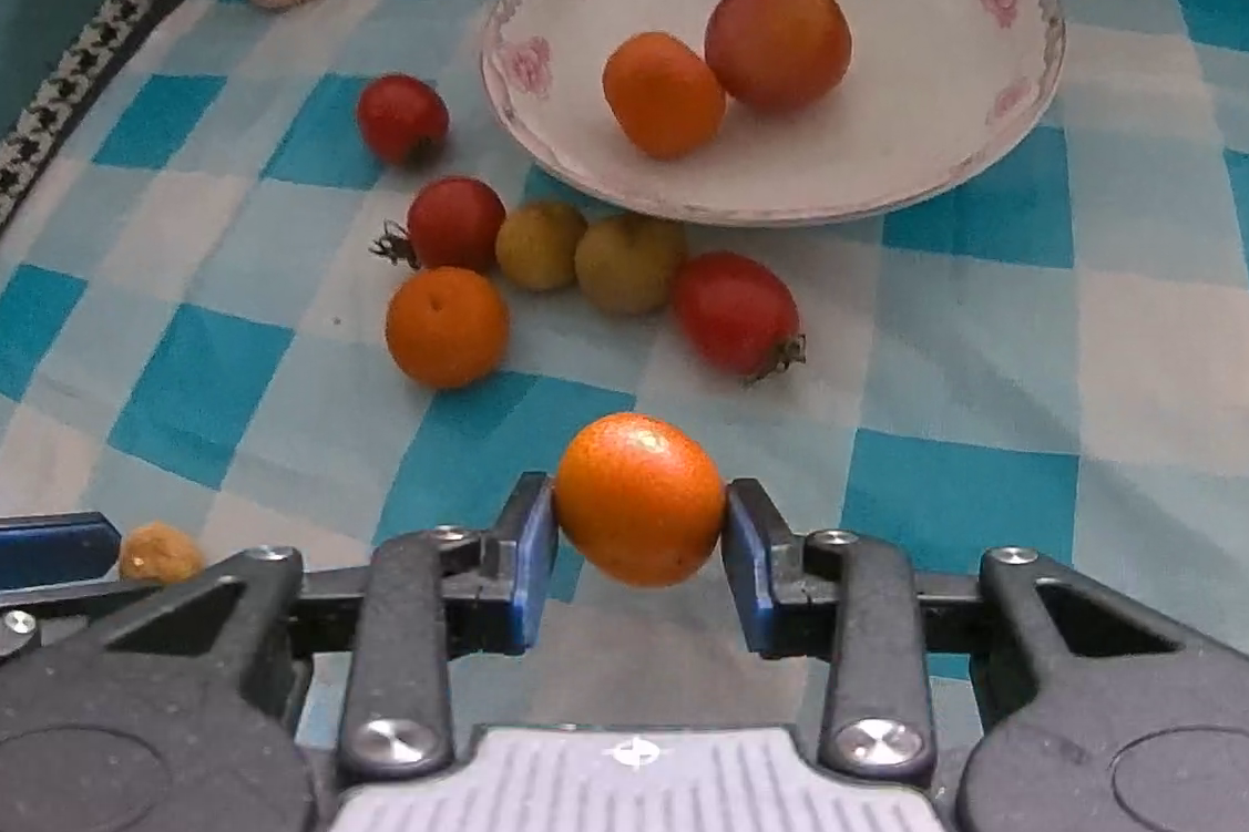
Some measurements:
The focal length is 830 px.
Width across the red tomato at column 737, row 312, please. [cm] About 2.8 centimetres, judging by the image.
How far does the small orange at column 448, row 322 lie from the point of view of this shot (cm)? Estimated at 20.7 centimetres.
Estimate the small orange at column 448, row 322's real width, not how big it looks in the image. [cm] About 3.3 centimetres.
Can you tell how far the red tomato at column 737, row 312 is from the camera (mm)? It's about 196 millimetres away.
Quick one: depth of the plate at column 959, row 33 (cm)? Approximately 24.9 centimetres.
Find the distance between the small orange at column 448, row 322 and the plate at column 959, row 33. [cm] About 18.7 centimetres apart.
